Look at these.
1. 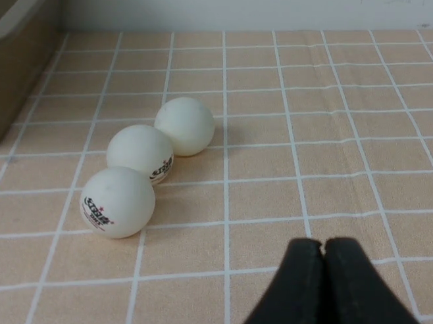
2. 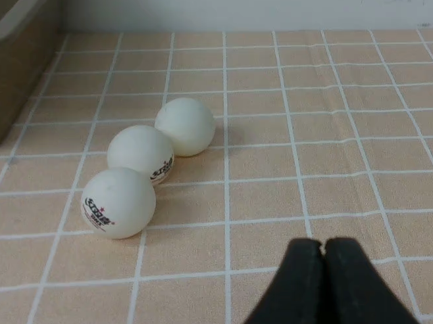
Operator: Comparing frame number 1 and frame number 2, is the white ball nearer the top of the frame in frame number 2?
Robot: no
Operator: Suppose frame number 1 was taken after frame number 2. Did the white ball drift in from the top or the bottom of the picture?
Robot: the bottom
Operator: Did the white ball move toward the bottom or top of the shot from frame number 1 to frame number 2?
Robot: bottom
